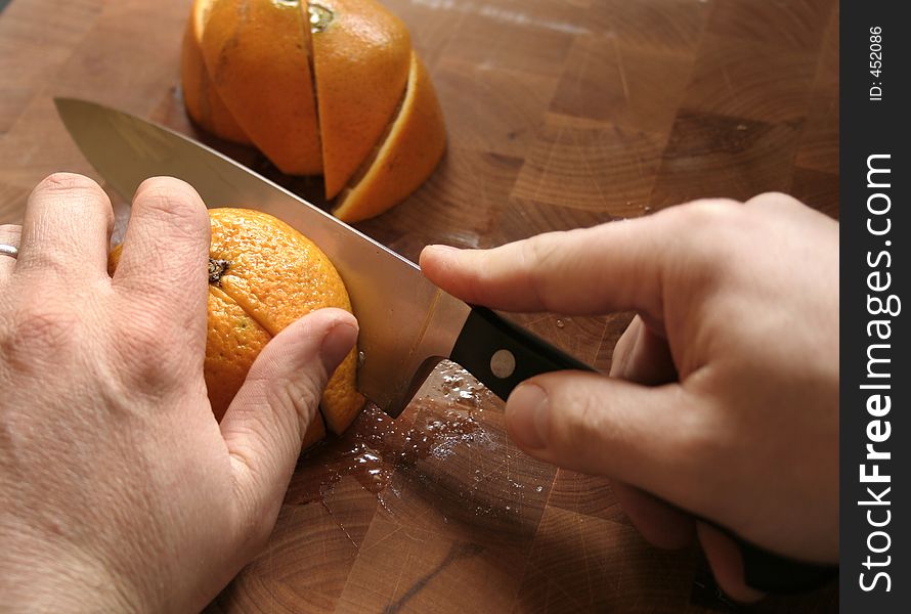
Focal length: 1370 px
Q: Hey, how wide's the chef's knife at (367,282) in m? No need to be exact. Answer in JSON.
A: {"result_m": 0.04}
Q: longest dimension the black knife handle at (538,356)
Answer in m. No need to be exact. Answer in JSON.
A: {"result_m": 0.12}
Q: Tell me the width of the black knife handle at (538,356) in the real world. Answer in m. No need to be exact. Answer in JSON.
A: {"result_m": 0.03}
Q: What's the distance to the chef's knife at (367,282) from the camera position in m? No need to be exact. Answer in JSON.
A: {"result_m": 0.42}
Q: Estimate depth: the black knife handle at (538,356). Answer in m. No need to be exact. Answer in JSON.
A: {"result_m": 0.39}
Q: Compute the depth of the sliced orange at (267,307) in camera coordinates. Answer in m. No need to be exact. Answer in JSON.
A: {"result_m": 0.40}
